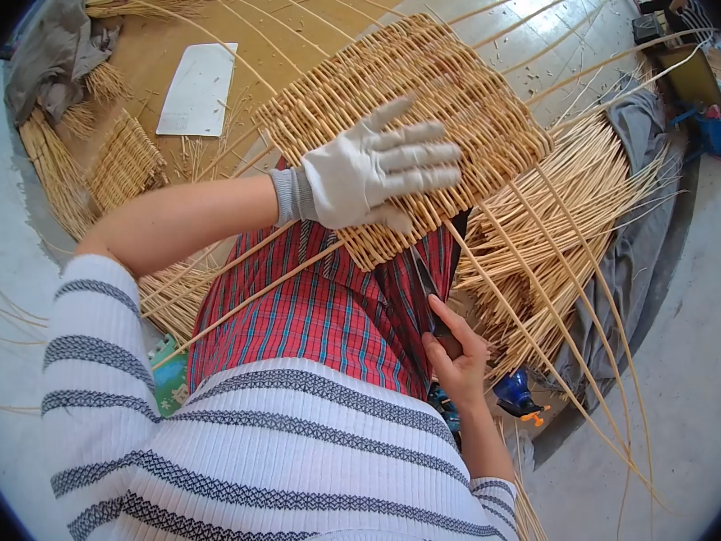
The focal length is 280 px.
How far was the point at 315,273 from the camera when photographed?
360 mm

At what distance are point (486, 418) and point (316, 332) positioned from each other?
0.262m

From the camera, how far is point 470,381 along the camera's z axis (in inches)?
11.97

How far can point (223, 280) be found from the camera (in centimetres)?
37.4

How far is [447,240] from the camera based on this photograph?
32.9cm

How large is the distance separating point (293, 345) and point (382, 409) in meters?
0.134

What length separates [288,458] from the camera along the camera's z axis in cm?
14.8

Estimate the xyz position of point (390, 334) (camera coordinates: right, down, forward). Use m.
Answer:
(0.039, 0.085, 0.361)

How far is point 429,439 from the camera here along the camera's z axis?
0.220 meters

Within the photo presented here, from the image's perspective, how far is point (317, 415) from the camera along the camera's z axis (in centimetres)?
18.7

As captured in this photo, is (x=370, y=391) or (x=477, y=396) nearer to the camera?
(x=370, y=391)

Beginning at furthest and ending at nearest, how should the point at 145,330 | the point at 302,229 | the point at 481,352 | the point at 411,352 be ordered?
the point at 145,330 > the point at 411,352 > the point at 302,229 > the point at 481,352

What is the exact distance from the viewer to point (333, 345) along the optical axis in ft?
1.075

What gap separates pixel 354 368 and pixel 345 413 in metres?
0.110

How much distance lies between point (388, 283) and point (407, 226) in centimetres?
10.0

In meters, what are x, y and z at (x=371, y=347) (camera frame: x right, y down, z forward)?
(0.014, 0.096, 0.340)

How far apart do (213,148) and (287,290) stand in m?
0.623

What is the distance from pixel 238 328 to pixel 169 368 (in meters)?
0.577

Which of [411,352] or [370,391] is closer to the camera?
[370,391]

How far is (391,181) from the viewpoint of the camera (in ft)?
0.832

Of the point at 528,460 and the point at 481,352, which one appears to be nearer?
the point at 481,352

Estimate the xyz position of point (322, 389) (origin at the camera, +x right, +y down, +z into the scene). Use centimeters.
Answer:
(-3.1, 9.6, 20.9)

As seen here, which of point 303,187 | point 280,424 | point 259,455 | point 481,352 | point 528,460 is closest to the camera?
point 259,455
